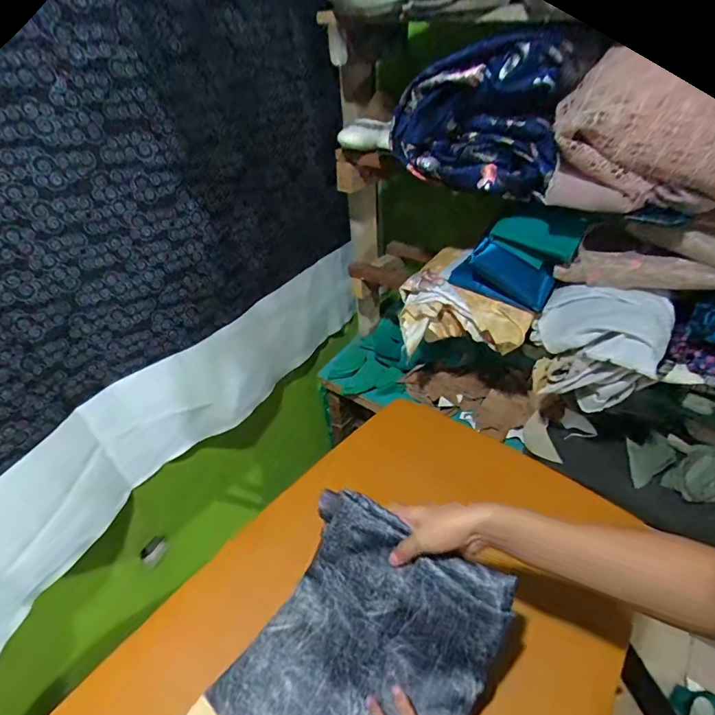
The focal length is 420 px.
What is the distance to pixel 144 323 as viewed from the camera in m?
0.700

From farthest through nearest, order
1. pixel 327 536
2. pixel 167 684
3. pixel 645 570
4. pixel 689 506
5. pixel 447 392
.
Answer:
1. pixel 447 392
2. pixel 689 506
3. pixel 167 684
4. pixel 327 536
5. pixel 645 570

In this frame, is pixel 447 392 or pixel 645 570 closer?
pixel 645 570

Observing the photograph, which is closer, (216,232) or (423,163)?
(423,163)

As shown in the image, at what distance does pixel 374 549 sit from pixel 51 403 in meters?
0.511

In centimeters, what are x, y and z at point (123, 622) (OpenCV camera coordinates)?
(-51.6, 58.5, 93.3)

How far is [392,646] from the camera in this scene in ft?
1.488

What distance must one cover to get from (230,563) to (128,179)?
2.050ft

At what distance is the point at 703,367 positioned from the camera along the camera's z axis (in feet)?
2.046

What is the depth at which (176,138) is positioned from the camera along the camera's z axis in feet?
2.051

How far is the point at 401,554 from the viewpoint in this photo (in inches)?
17.10

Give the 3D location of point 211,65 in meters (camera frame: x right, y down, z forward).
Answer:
(-0.222, -0.442, 0.641)

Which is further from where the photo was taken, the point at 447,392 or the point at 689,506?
the point at 447,392

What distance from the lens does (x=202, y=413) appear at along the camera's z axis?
893 mm

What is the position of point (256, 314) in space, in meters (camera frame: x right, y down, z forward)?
(-0.229, -0.097, 0.960)

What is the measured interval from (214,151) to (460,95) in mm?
396

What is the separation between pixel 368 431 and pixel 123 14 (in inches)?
26.56

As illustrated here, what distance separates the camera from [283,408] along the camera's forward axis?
114.0 cm

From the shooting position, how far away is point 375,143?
751 mm

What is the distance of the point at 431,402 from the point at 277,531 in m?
0.422

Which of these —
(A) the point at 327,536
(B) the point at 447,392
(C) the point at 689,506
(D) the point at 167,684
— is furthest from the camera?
(B) the point at 447,392

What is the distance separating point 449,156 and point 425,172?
4.2 cm

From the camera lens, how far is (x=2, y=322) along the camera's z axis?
541 millimetres
